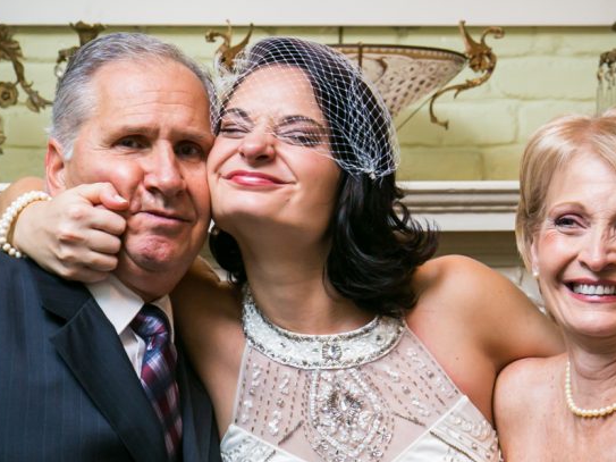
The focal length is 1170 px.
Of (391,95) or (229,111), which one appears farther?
(391,95)

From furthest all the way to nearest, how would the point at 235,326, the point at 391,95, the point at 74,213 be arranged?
the point at 391,95
the point at 235,326
the point at 74,213

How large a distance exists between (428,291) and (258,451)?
16.1 inches

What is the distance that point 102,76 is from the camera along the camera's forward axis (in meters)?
1.84

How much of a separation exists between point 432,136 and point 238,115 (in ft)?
3.37

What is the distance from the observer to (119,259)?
1787 millimetres

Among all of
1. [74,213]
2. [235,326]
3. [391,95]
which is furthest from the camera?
[391,95]

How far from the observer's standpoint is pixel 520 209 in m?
1.87

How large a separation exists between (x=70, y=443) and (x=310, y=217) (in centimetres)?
54

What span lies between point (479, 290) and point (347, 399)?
299mm

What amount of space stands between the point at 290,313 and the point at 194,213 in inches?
10.7

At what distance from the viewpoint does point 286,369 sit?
196 cm

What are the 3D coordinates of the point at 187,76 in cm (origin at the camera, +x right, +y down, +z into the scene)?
(-19, -24, 187)

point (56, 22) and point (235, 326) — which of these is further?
point (56, 22)

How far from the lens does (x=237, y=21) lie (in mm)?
2771

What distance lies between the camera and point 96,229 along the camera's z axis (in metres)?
1.72

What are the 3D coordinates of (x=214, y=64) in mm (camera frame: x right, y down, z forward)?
(-201, -359, 2548)

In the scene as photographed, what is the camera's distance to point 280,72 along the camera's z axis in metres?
1.95

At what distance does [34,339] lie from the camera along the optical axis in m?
1.69

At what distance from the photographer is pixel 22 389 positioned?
164 centimetres

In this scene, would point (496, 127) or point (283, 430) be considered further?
point (496, 127)

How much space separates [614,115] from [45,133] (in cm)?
150

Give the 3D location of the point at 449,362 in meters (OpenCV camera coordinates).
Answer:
(0.24, 0.22, 1.97)
